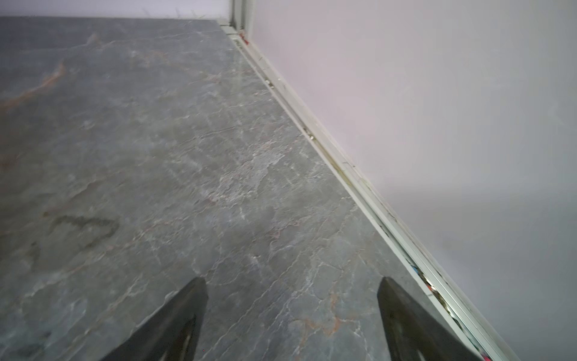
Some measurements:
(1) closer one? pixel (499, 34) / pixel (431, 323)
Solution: pixel (431, 323)
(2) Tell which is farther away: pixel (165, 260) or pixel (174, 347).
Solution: pixel (165, 260)
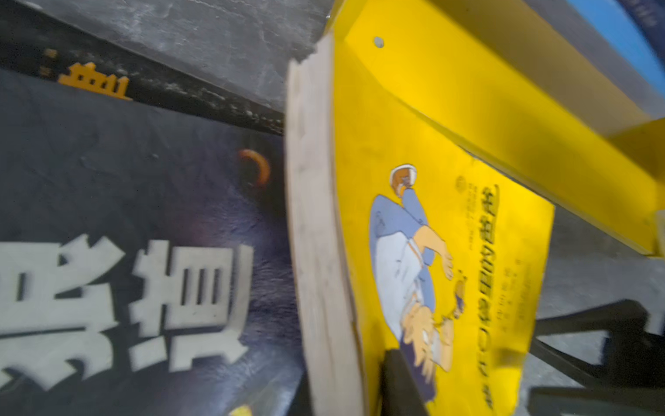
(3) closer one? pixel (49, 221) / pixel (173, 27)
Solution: pixel (49, 221)
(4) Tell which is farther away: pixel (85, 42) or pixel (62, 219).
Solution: pixel (85, 42)
